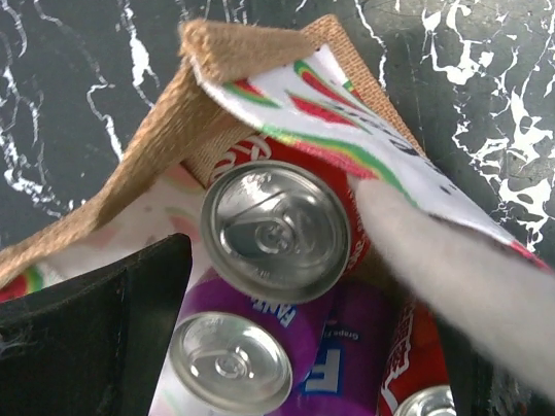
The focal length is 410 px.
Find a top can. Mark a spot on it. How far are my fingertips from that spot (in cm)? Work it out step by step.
Where the fingertips would meet: pixel (308, 242), depth ≈ 14.9 cm
Top can: pixel (275, 226), depth ≈ 13.7 cm
Forward = object depth - fingertip depth = 13.7 - 14.9 = -1.2 cm
Right of the fingertips ≈ -1.0 cm
Down from the fingertips ≈ -0.7 cm
Distance = √(forward² + right² + down²) = √((-1.2)² + (-1.0)² + (-0.7)²) = 1.7 cm
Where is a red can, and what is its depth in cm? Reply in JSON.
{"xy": [415, 365], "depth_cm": 16.3}
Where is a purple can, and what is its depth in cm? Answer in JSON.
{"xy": [335, 403], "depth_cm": 17.7}
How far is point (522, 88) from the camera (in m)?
0.211
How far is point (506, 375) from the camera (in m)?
0.086
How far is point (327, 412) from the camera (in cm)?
17.5
